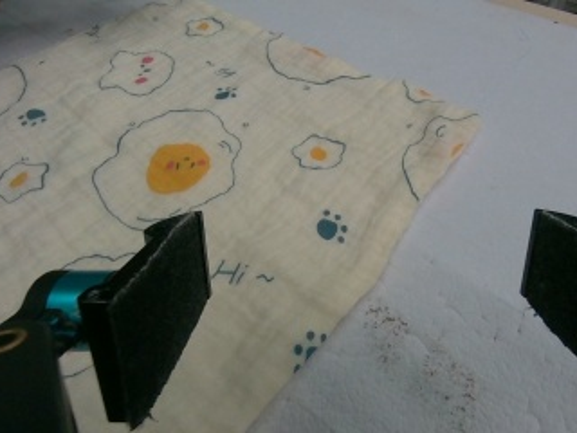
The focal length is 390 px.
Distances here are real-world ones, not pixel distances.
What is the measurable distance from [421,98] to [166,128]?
0.15m

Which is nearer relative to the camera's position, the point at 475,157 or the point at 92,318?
the point at 92,318

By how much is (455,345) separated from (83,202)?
0.596 ft

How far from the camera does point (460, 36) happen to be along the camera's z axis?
0.28 meters

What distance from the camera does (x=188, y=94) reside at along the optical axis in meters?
0.26

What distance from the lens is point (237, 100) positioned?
247 mm

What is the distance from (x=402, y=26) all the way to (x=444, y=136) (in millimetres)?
129

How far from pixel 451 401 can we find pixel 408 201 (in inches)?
3.56

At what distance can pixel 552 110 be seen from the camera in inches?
8.63

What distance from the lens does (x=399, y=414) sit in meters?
0.13

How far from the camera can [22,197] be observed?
208 millimetres

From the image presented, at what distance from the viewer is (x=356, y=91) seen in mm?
244

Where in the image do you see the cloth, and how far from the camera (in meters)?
[213, 136], 0.227 meters

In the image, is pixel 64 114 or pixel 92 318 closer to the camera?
pixel 92 318

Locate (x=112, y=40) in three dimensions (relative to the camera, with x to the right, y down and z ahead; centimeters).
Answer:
(-13.2, -13.3, 30.7)

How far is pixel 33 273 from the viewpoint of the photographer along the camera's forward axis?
0.18 metres

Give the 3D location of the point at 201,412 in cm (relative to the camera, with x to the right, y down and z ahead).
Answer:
(-2.9, 6.6, 13.6)

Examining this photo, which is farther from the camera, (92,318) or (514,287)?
(514,287)
